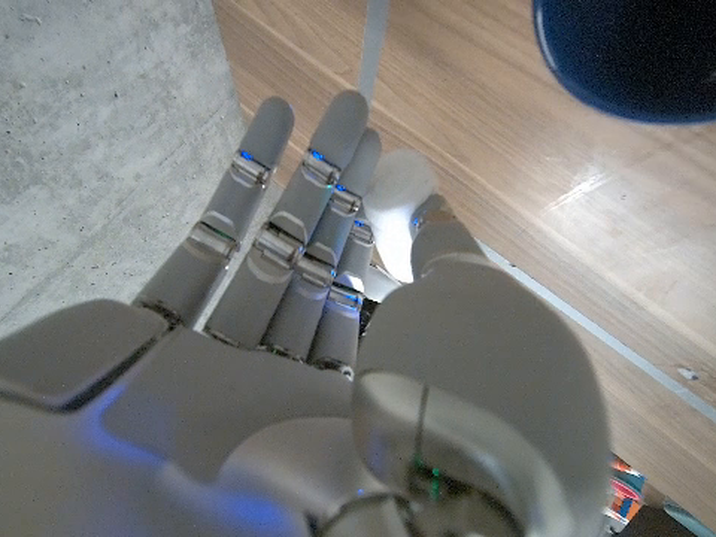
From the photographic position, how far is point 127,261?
52.9 cm

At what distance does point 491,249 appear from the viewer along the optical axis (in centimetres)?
40.1

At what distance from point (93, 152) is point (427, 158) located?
0.386m

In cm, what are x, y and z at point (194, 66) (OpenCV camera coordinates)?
(-21.3, -24.3, 42.3)

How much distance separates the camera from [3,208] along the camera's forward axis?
1.071ft

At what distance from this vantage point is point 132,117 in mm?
391

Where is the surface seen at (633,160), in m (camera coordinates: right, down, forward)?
(0.184, -0.067, 0.237)

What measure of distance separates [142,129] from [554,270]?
20.30 inches

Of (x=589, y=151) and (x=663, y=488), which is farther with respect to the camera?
(x=663, y=488)

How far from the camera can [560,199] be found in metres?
0.296

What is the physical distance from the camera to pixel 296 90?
409 mm

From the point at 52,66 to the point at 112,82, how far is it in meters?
0.058

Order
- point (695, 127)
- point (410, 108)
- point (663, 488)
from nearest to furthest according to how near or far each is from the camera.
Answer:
point (695, 127), point (410, 108), point (663, 488)

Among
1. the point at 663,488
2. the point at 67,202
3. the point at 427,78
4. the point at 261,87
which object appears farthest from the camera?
the point at 663,488

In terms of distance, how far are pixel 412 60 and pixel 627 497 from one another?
118.6cm

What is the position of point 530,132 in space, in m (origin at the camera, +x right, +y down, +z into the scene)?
(0.132, -0.097, 0.267)

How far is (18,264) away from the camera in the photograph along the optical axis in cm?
37.3

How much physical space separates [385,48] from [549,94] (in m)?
0.136

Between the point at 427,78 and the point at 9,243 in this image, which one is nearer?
the point at 427,78

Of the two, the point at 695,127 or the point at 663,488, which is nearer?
the point at 695,127

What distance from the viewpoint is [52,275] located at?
42.2 cm

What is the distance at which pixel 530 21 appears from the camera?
8.44 inches

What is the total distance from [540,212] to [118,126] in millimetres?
474
